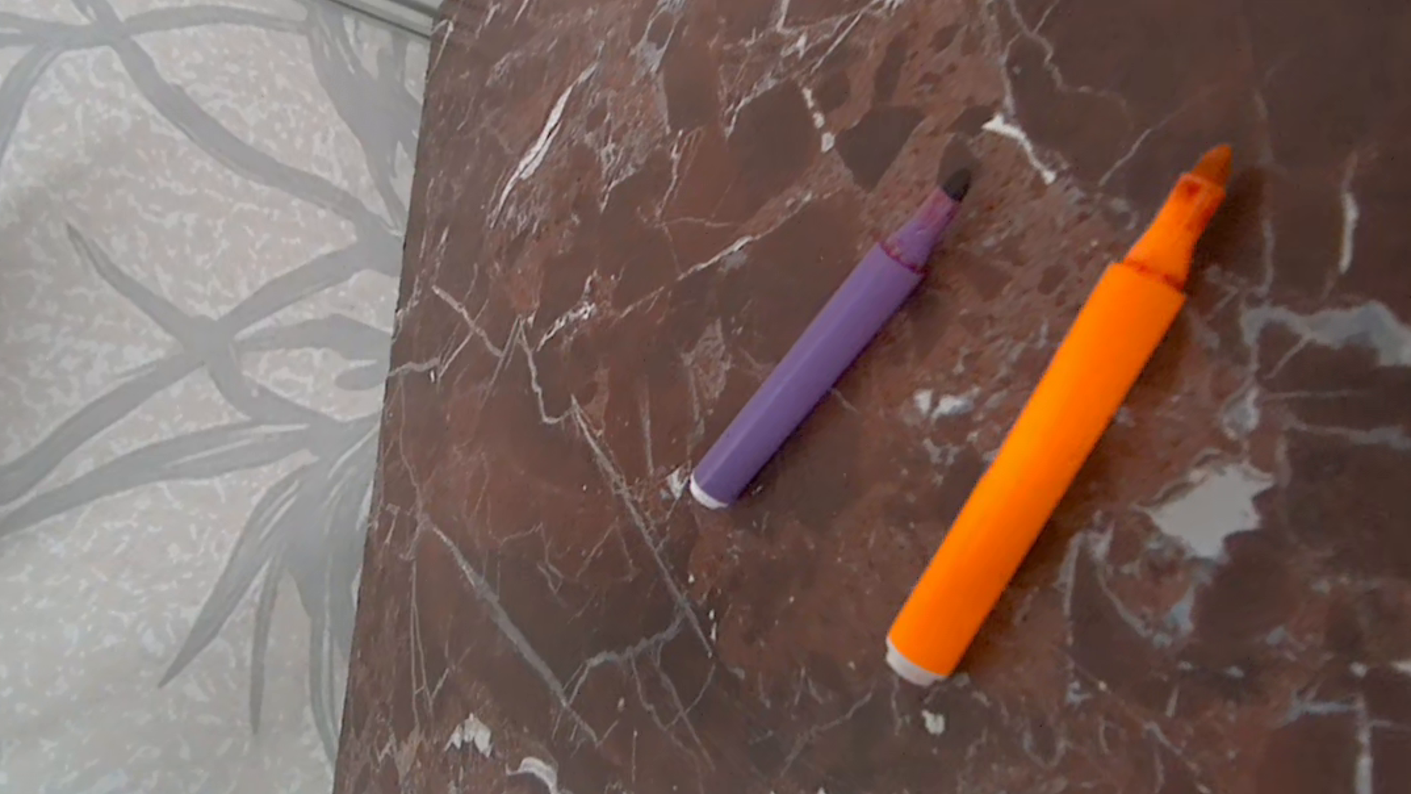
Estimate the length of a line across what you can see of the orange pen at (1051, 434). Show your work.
Physical size: about 12.3 cm
Endpoints: (901, 676), (1229, 151)
Size in the image = sqrt((1229 - 901)^2 + (676 - 151)^2) = 619 px
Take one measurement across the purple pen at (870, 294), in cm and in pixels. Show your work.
Physical size: about 12.0 cm
Endpoints: (696, 500), (969, 178)
Size in the image = sqrt((969 - 696)^2 + (500 - 178)^2) = 422 px
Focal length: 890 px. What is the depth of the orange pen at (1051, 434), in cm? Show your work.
Depth = focal length * physical size / size in the image = 890 * 12.3 / 619 = 17.7 cm
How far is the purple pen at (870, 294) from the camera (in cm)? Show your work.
Depth = focal length * physical size / size in the image = 890 * 12.0 / 422 = 25.3 cm
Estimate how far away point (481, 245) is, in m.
0.53
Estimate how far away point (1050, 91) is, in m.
0.21
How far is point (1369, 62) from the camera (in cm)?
15.9
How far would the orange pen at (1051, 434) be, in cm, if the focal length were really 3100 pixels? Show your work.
Depth = focal length * physical size / size in the image = 3100 * 12.3 / 619 = 61.6 cm
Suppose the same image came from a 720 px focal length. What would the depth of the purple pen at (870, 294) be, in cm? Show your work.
Depth = focal length * physical size / size in the image = 720 * 12.0 / 422 = 20.5 cm
